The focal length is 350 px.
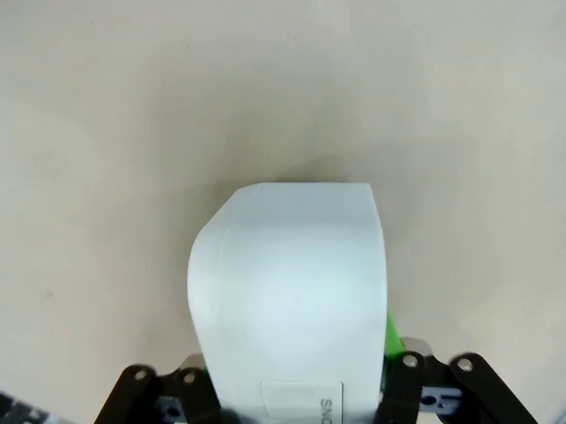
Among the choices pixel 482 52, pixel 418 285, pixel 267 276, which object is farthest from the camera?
pixel 418 285

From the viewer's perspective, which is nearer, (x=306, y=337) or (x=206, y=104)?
(x=306, y=337)

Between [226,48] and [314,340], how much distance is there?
0.111m

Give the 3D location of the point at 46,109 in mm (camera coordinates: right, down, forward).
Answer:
(-108, -47, 130)

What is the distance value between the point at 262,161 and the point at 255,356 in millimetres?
86

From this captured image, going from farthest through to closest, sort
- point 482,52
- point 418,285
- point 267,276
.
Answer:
point 418,285 > point 482,52 > point 267,276

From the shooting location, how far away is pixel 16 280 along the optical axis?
161 mm

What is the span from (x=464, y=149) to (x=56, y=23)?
0.195 meters

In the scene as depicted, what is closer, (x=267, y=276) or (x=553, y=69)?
(x=267, y=276)

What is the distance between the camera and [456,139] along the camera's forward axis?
0.480ft

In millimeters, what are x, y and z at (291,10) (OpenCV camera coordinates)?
(3, -80, 124)

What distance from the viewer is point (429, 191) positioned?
0.155 metres

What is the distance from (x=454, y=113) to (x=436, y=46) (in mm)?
31

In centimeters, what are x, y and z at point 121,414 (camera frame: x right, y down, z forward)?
(-4.5, 5.6, 7.9)

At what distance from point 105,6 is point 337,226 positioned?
5.13 inches

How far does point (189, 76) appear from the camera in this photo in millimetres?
131

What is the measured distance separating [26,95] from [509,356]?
0.334m

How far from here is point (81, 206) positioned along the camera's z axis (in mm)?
148

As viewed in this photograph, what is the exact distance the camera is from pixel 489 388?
0.080 metres

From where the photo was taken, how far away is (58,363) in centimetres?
18.4

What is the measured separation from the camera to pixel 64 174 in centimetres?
14.2

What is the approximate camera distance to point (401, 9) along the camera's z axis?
0.125 meters

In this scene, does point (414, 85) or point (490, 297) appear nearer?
point (414, 85)
